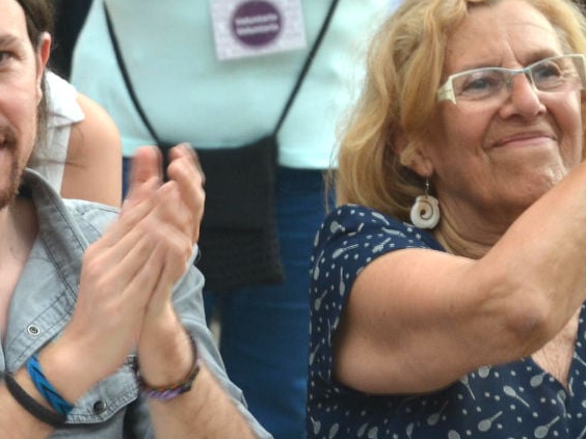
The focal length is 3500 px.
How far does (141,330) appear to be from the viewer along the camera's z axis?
172 inches

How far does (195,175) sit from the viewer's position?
4294 millimetres

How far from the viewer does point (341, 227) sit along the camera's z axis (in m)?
5.10

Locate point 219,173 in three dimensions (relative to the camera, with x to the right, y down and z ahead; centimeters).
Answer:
(-14, -9, 672)

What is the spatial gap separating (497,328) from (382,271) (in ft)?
1.12

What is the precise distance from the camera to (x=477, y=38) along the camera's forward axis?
526 cm

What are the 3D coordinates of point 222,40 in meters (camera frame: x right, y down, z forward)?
(-0.14, -0.35, 6.87)

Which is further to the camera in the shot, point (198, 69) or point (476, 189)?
point (198, 69)

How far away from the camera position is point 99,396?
4.76 metres

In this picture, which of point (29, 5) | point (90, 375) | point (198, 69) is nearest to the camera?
point (90, 375)

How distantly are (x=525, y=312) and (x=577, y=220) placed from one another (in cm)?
15

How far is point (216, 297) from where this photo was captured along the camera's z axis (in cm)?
686

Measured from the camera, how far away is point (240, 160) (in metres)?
6.75

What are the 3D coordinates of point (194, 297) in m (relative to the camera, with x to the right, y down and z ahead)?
(-0.14, 0.11, 5.01)

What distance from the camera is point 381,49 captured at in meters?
5.49

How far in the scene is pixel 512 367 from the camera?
4.92 m

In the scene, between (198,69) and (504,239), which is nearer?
(504,239)

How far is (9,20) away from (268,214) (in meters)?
1.92

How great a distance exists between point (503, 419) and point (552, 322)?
0.29 metres

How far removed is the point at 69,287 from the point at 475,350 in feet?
2.21

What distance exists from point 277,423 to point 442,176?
149 centimetres

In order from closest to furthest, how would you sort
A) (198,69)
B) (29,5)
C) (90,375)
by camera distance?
(90,375) < (29,5) < (198,69)
